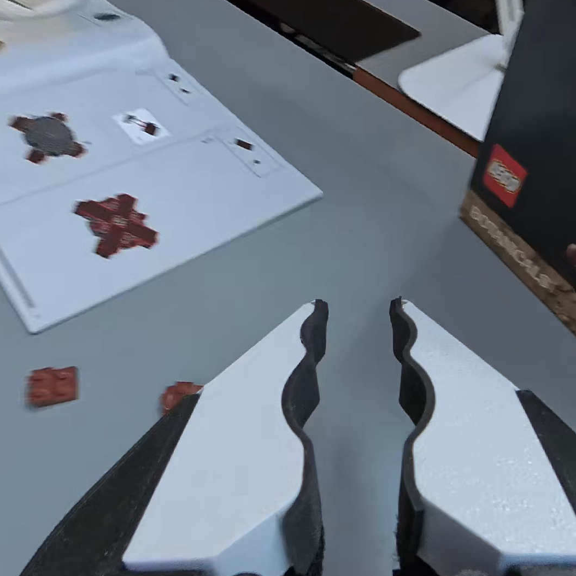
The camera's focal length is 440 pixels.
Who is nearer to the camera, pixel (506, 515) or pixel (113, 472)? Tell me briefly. It looks like pixel (506, 515) is nearer.
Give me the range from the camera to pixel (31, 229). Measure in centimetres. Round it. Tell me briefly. Pixel (31, 229) sits about 28 centimetres away.
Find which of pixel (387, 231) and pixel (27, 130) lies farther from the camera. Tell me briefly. Pixel (27, 130) lies farther out.
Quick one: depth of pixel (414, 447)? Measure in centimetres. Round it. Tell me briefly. Approximately 8 centimetres.
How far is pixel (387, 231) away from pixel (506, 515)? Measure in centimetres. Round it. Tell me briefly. approx 23 centimetres
